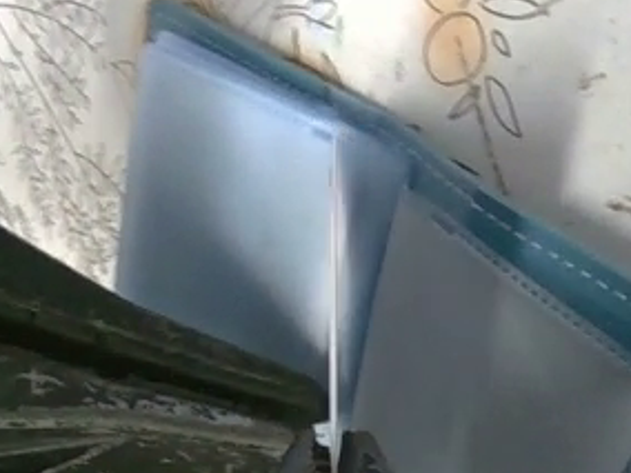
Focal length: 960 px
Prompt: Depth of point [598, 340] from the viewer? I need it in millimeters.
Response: About 133 millimeters.

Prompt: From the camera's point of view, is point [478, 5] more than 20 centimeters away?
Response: no

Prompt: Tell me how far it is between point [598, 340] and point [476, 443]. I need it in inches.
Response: 1.2 inches or so.

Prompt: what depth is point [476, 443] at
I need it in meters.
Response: 0.152 meters or so.

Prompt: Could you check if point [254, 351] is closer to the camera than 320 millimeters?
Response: yes

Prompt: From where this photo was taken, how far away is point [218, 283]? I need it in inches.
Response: Its depth is about 7.7 inches.

